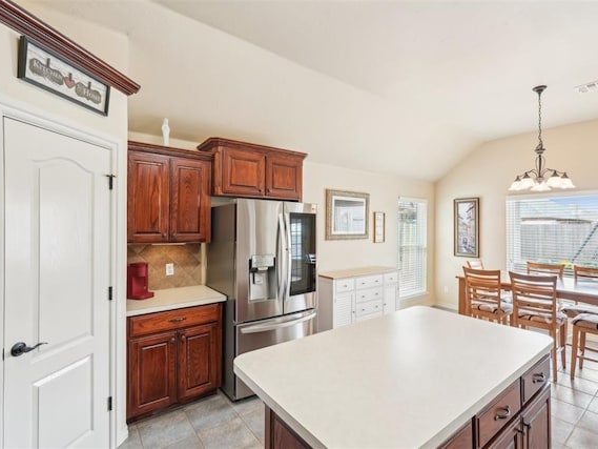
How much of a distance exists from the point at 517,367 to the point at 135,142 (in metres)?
2.99

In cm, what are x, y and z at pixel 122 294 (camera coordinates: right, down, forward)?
(-127, 51, 221)

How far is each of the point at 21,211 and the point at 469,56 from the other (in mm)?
3370

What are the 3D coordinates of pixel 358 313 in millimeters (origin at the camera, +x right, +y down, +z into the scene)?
(818, 1207, 3982)

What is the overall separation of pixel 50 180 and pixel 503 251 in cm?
579

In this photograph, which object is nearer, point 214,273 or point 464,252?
point 214,273

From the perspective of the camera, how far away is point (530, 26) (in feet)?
7.12

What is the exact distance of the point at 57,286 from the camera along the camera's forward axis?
1.76m

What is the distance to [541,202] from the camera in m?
4.48

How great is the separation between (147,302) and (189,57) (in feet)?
6.86

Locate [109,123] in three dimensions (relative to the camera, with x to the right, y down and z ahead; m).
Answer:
(-1.30, -0.70, 2.11)

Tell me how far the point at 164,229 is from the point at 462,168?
5135mm

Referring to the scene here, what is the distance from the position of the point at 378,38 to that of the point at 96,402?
3311 mm

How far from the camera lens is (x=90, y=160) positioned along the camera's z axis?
197 centimetres

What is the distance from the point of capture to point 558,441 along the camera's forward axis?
6.79 ft

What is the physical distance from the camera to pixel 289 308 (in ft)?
9.96

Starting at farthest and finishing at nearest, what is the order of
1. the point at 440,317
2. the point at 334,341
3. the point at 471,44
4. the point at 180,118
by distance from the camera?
the point at 180,118 → the point at 471,44 → the point at 440,317 → the point at 334,341

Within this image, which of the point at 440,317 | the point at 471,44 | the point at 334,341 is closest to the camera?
the point at 334,341

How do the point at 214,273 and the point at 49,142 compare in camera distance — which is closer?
the point at 49,142

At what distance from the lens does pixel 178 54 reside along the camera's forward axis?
242 centimetres

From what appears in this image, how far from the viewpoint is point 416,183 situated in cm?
558

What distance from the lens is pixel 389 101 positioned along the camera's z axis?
3516 mm

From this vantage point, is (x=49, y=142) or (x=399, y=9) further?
(x=399, y=9)
